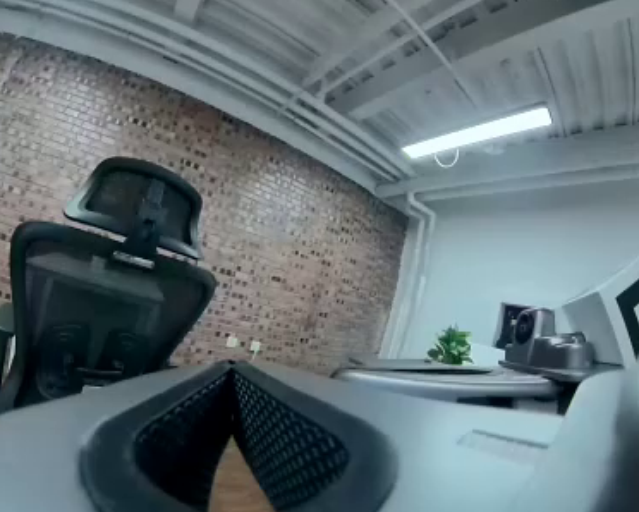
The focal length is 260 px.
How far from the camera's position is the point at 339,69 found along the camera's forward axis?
2.13m

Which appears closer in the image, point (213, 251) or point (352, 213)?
point (213, 251)

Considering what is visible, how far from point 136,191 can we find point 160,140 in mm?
1703

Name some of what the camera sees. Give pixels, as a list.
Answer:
- chair (105, 303)

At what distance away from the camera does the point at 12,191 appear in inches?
37.54

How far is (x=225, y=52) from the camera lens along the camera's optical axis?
152.3cm

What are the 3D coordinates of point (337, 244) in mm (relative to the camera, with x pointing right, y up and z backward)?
(206, 125, -3017)

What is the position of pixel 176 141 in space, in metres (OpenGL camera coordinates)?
(-1.139, 0.962, -1.780)

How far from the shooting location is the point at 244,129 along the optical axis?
2.19 meters

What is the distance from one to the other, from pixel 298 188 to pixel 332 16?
1.58 m

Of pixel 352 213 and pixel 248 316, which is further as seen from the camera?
pixel 352 213

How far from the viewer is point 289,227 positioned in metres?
2.57

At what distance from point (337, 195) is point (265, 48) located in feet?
5.60

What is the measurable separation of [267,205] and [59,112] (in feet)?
6.54

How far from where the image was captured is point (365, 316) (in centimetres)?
342.2

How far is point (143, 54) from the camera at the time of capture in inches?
58.29

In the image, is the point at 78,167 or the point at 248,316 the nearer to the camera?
the point at 78,167

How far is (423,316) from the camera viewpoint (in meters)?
3.28
